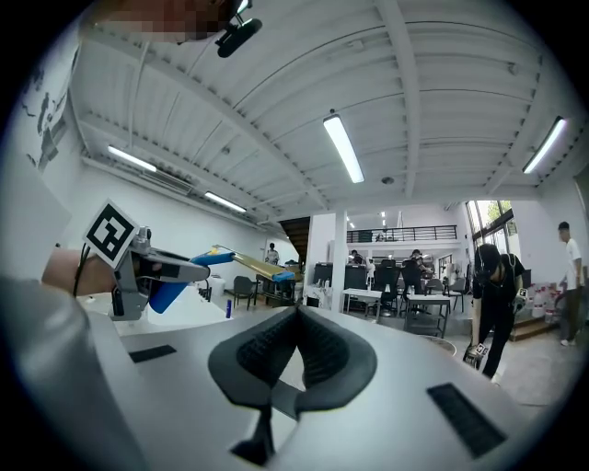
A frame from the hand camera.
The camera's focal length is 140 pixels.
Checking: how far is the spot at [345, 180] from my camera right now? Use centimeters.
278.1 centimeters.
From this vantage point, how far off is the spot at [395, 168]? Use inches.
83.5 inches.
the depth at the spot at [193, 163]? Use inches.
98.1 inches.
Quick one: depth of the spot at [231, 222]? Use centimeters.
507.5 centimeters.
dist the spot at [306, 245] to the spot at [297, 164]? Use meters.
3.446 meters.
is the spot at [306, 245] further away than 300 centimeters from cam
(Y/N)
Y.
